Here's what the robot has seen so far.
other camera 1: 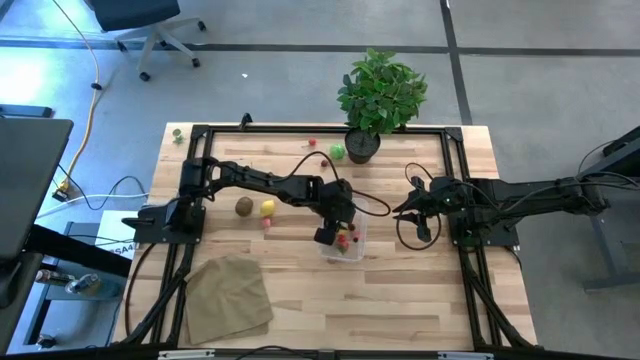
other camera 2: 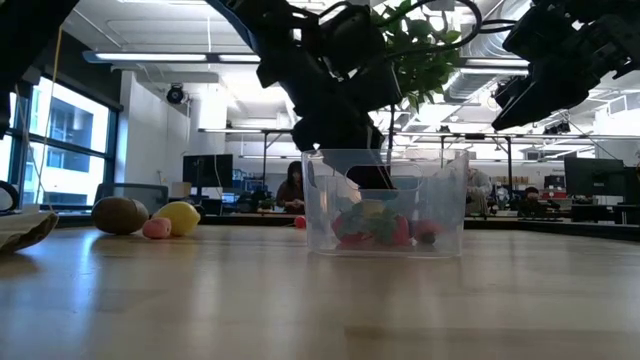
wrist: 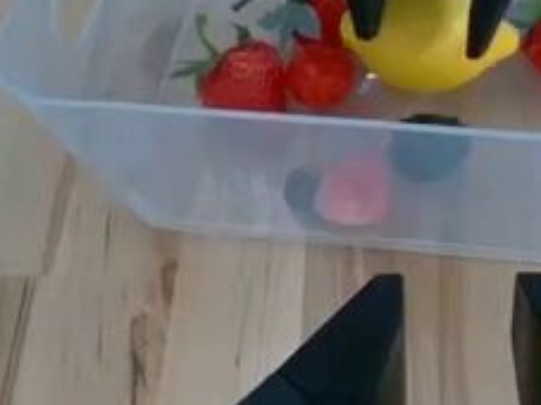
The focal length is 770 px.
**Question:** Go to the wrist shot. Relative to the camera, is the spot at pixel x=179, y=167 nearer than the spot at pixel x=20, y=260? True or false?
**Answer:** True

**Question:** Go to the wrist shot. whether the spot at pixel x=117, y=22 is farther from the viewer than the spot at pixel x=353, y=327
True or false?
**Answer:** True

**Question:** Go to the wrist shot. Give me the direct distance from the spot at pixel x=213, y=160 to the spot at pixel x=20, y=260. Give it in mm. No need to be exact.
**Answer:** 95 mm

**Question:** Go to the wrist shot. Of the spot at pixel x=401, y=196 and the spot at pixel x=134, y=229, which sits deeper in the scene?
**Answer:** The spot at pixel x=134, y=229

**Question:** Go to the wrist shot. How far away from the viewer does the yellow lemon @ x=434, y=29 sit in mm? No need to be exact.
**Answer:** 259 mm

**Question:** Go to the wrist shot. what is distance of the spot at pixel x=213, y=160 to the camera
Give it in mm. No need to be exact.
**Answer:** 231 mm

